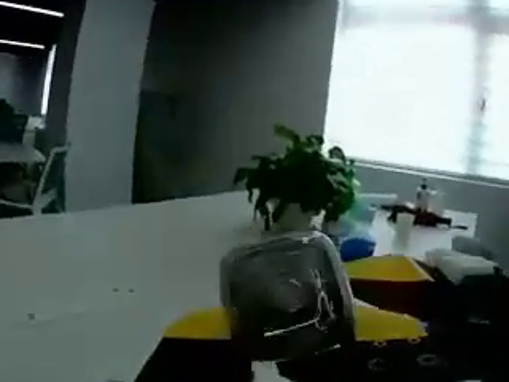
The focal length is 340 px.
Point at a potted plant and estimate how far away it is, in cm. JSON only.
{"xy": [301, 182], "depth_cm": 104.7}
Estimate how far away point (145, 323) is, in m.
0.494
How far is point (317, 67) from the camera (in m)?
2.705
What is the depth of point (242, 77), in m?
3.052
